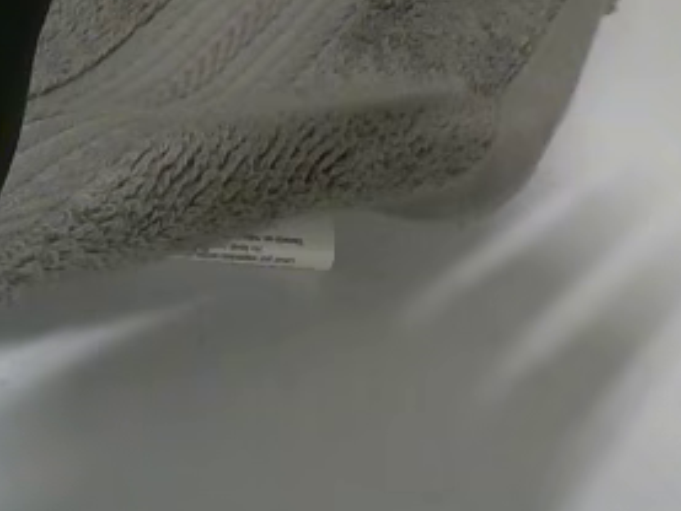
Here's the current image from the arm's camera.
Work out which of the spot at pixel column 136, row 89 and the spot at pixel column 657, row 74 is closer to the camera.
the spot at pixel column 136, row 89
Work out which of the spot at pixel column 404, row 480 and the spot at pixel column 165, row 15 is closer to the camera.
the spot at pixel column 404, row 480
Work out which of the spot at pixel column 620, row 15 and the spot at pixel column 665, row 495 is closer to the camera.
the spot at pixel column 665, row 495
